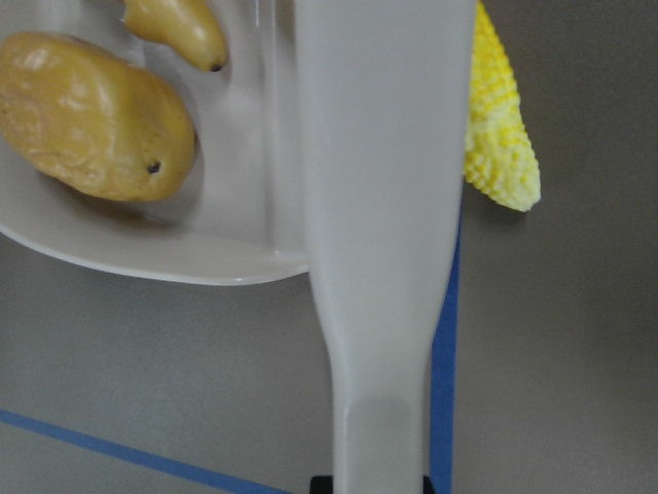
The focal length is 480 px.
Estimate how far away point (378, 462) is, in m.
0.109
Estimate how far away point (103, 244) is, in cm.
22.3
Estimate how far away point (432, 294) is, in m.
0.103
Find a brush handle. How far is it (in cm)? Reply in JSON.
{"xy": [385, 64], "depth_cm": 9.0}
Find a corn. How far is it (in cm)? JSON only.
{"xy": [501, 167], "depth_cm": 16.3}
